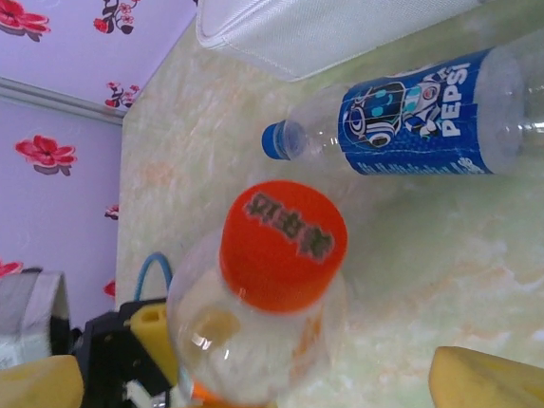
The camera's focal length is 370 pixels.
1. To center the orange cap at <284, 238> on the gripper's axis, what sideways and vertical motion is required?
0.7 cm to the right / 3.3 cm up
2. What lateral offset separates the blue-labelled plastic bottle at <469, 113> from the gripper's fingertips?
9.6 cm to the right
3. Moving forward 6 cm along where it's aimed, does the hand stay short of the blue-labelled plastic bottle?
yes
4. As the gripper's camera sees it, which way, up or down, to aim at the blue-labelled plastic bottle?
up
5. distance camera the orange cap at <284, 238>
about 8.5 cm
